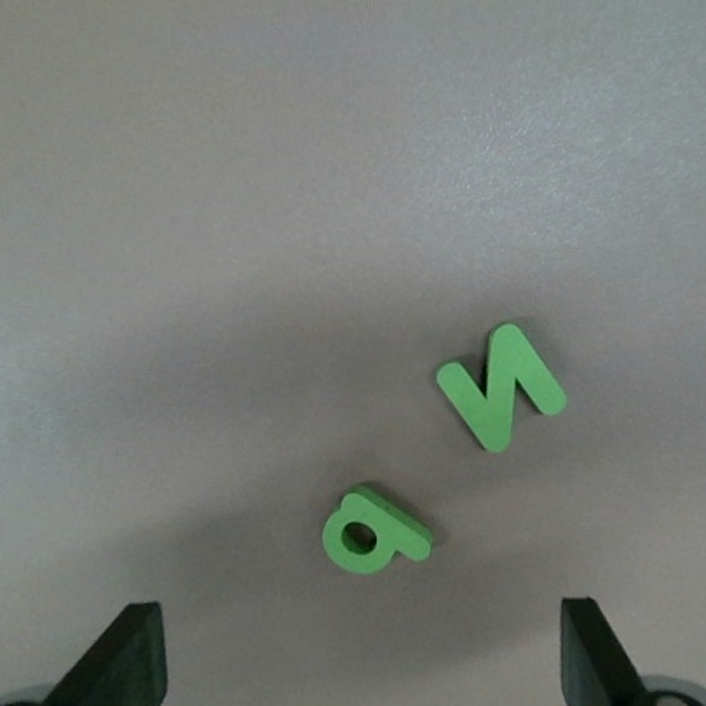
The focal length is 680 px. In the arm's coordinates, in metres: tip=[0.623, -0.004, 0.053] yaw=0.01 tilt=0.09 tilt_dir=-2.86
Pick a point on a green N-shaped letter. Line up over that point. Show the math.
Green N-shaped letter: pixel (515, 363)
Where the gripper would land: (386, 532)
Gap right in the picture ≈ 0.040 m
Gap up in the picture ≈ 0.054 m
Picture right, in the arm's axes = (cos(yaw), sin(yaw)) = (cos(0.01), sin(0.01)) = (1.000, 0.010)
Picture up, in the arm's axes = (-sin(yaw), cos(yaw)) = (-0.010, 1.000)
Move = gap right × picture right + gap up × picture up = 0.040 × (1.000, 0.010) + 0.054 × (-0.010, 1.000) = (0.039, 0.054) m
Goal = tip + move = (0.623, -0.004) + (0.039, 0.054) = (0.662, 0.050) m
Distance to move = √(0.039² + 0.054²) = 0.067 m
Lined up before moving (within 0.02 m)? 0.067 ≥ 0.02, so no
